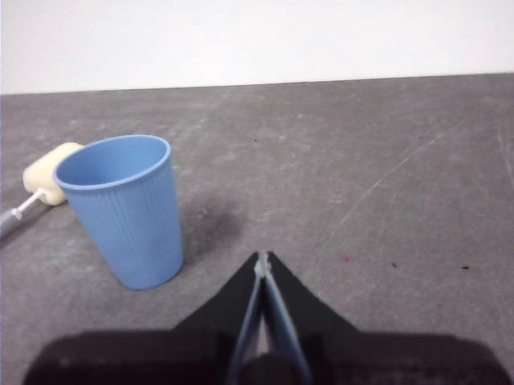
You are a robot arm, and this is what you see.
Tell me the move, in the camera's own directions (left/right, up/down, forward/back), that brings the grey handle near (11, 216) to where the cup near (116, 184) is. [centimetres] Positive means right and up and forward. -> (+16.6, +3.1, -14.4)
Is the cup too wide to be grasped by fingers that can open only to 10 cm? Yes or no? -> No.
